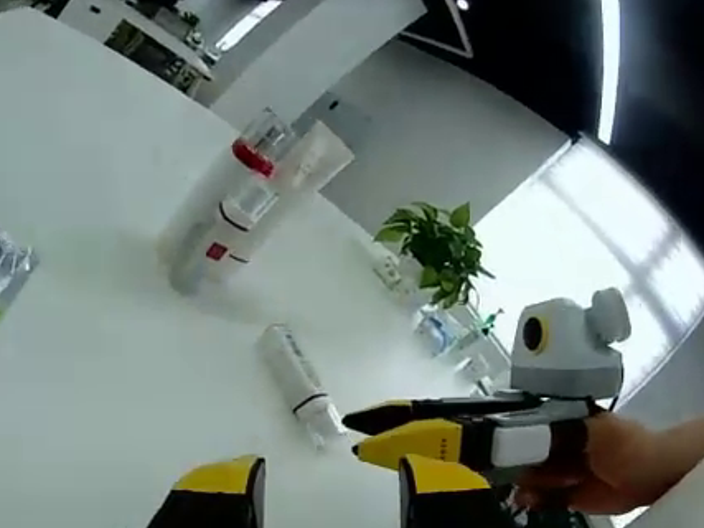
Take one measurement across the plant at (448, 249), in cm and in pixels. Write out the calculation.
Real size ≈ 31.1 cm
Opposite edges: (410, 208), (473, 276)
Apparent size = √((473 − 410)² + (276 − 208)²) = 93 px
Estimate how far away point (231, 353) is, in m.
0.29
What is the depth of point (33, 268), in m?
0.17
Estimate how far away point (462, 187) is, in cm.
249.9
